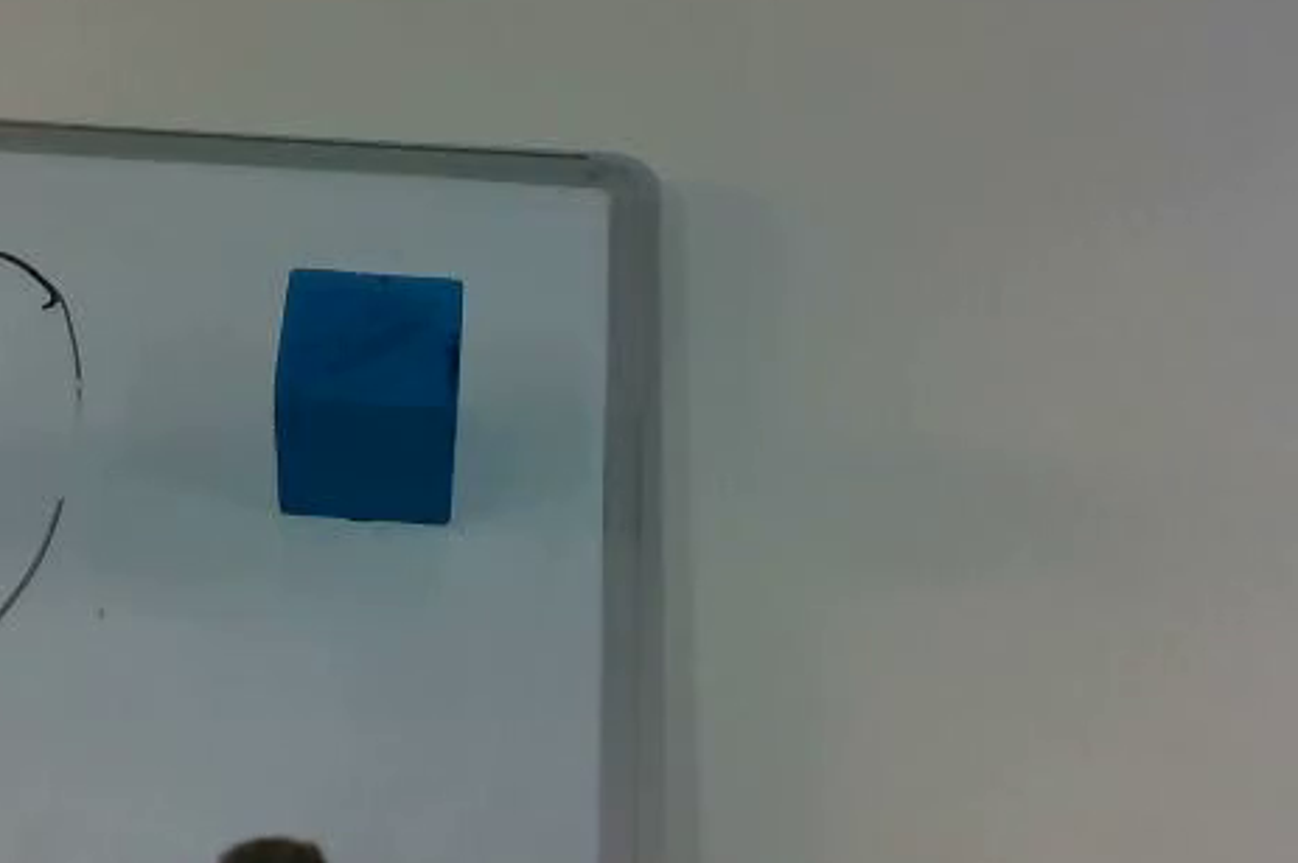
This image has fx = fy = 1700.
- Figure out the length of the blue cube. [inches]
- 2.7 inches
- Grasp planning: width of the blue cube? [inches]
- 1.8 inches
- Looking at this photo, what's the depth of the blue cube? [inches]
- 17.9 inches
